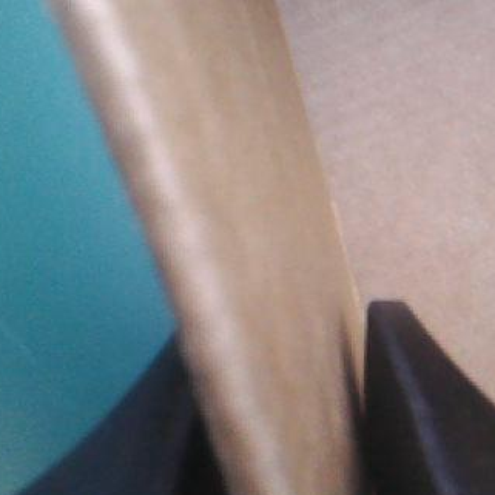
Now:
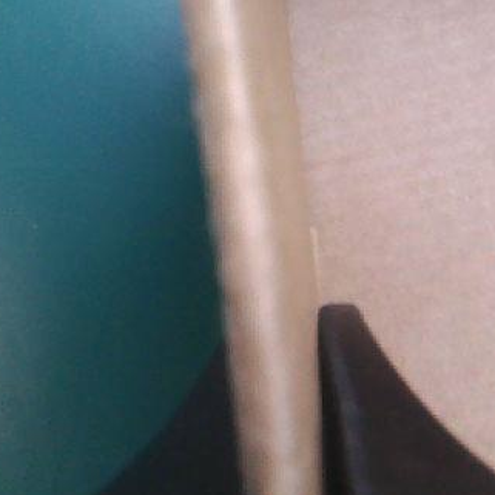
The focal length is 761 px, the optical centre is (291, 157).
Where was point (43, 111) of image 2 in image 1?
[80, 173]
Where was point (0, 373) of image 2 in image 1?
[63, 311]
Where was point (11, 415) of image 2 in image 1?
[70, 333]
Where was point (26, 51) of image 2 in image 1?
[70, 146]
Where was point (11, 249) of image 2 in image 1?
[66, 243]
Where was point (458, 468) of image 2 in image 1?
on the gripper
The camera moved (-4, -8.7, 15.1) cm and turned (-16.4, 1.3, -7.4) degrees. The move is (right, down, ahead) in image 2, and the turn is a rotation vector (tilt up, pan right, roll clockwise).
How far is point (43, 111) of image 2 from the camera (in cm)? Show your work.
Same point in image 1: (80, 173)
Lens distortion: small
Corrected for the turn = (80, 173) rotated by (16.4, -1.3, 7.4) degrees = (66, -80)
Shift in y = -80 - 111 = -191 px
Pixels from centre = -80 - 157 = -237 px
Depth = (focal length * move down - pixels from centre * move ahead) / shift = (761 * (-8.7) - (-237) * 15.1) / (-191) = (-6620.7 - (-3578.7)) / (-191) = -3042 / (-191) = 15.9 cm
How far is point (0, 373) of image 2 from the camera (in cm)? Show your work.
Same point in image 1: (63, 311)
Lens distortion: small
Corrected for the turn = (63, 311) rotated by (16.4, -1.3, 7.4) degrees = (43, 60)
Shift in y = 60 - 373 = -313 px
Pixels from centre = 60 - 157 = -97 px
Depth = (focal length * move down - pixels from centre * move ahead) / shift = (761 * (-8.7) - (-97) * 15.1) / (-313) = (-6620.7 - (-1464.7)) / (-313) = -5156 / (-313) = 16.5 cm
